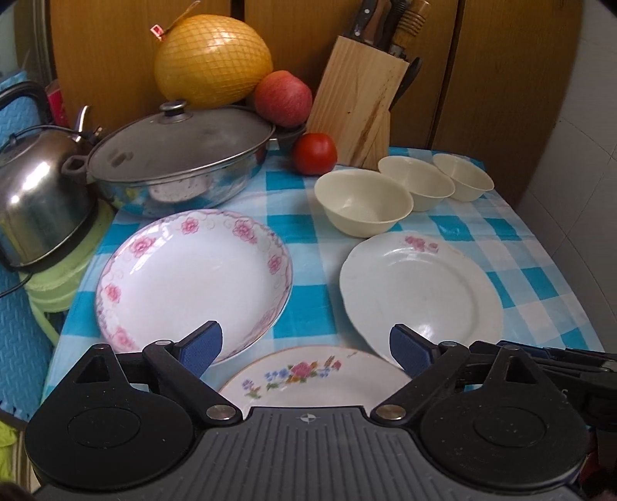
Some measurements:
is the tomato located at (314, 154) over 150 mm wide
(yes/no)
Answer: No.
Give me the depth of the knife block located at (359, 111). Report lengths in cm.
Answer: 40.0 cm.
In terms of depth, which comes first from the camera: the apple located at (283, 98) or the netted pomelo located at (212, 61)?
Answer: The netted pomelo.
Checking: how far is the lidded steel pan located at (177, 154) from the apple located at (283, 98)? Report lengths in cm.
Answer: 15.5 cm.
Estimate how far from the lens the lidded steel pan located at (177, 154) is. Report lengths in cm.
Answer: 28.0 cm.
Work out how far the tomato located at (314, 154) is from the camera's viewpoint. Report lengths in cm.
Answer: 39.8 cm.
